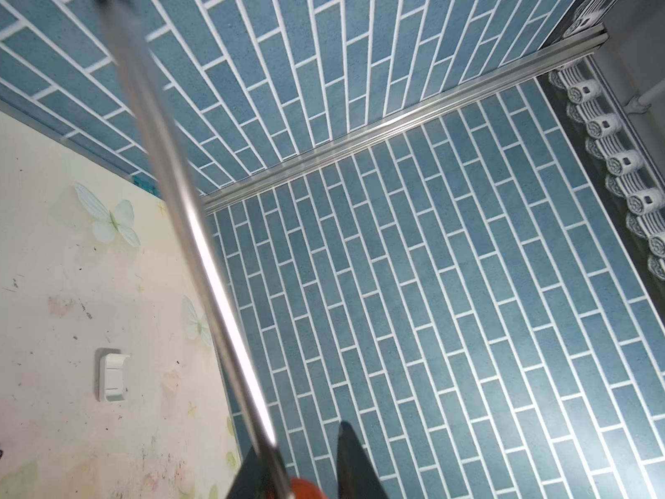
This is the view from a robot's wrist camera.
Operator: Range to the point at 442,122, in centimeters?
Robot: 67.0 centimeters
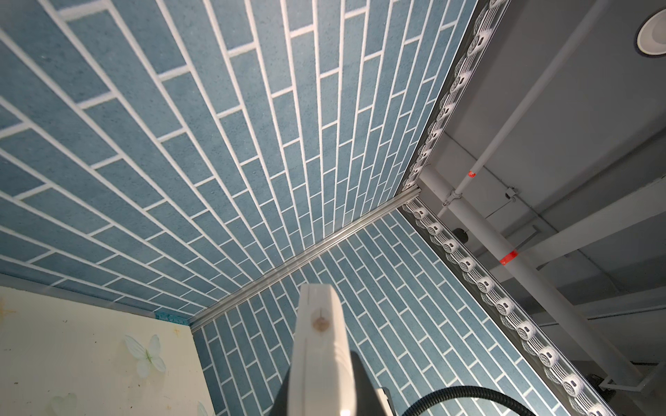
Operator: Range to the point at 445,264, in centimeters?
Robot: 82.7 centimeters
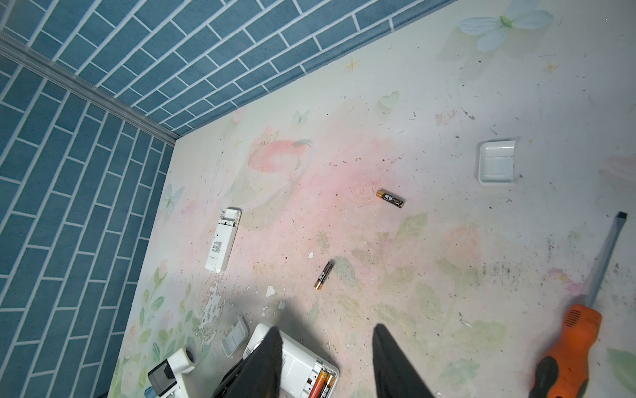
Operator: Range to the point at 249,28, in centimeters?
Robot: 47.9 centimeters
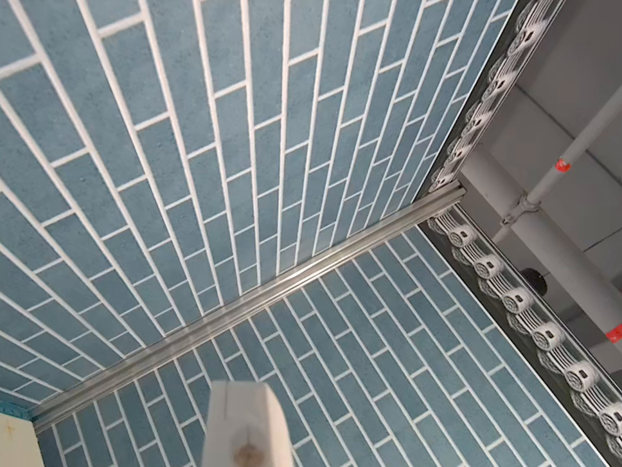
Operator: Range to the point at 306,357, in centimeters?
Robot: 80.3 centimeters
